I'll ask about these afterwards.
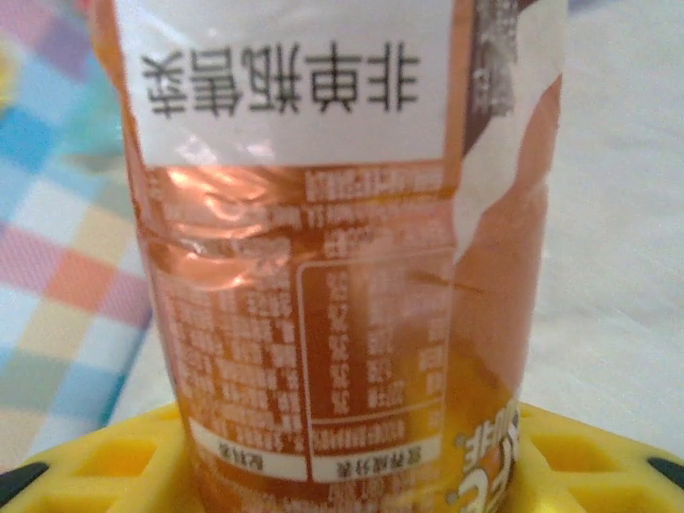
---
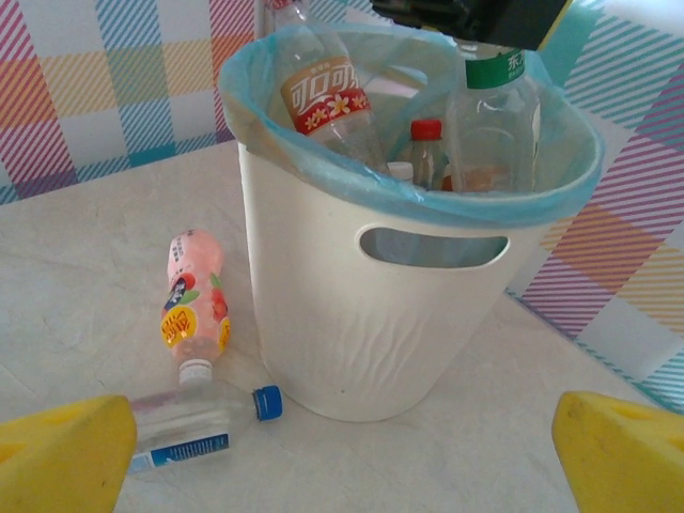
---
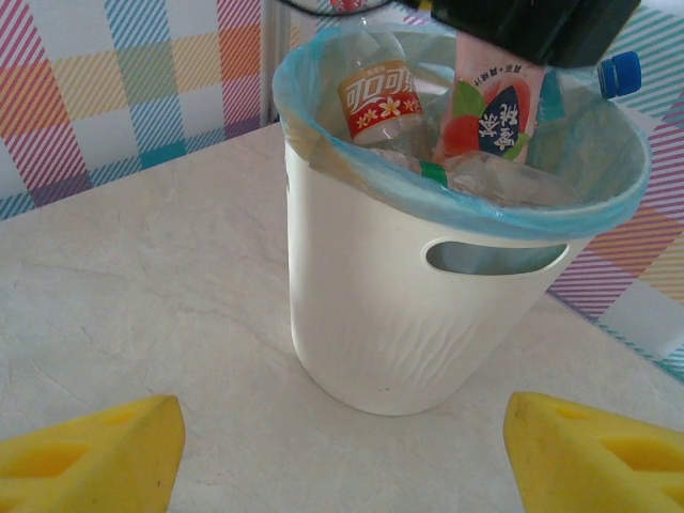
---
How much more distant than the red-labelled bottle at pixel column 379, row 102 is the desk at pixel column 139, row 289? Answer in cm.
20.4 centimeters.
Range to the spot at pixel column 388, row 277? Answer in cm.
26.7 centimeters.
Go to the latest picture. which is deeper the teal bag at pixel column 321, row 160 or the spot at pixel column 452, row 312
The spot at pixel column 452, row 312.
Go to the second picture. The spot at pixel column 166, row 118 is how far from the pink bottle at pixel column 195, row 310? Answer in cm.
47.0 centimeters.
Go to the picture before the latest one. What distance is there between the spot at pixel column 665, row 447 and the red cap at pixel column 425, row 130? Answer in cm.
38.3 centimeters.
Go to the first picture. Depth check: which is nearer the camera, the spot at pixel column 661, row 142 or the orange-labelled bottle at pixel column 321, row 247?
The orange-labelled bottle at pixel column 321, row 247.
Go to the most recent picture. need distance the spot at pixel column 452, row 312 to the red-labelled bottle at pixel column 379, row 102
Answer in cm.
16.1 centimeters.
